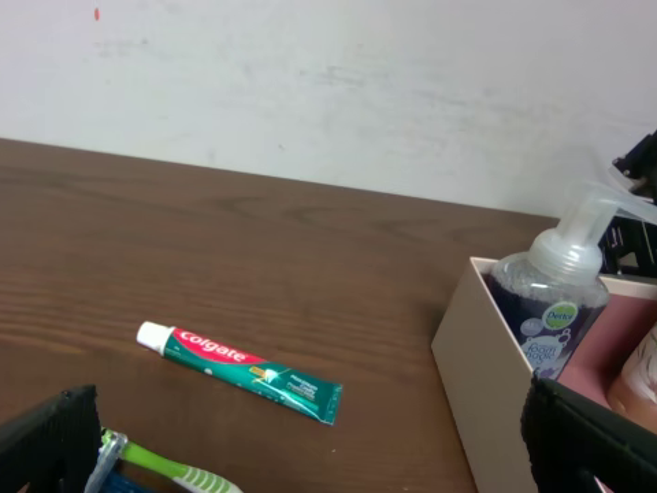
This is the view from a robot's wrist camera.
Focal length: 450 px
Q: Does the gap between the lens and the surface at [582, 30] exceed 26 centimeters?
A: yes
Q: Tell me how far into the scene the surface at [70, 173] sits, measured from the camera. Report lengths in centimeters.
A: Close to 50.5 centimeters.
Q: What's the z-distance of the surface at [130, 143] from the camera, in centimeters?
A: It's roughly 56.1 centimeters from the lens.
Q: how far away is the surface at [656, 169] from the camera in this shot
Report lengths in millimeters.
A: The surface at [656, 169] sits about 451 millimeters away.
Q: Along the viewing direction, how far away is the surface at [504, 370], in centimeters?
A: Looks like 26.9 centimeters.
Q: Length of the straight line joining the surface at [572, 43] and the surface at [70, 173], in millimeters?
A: I'd say 621 millimeters.
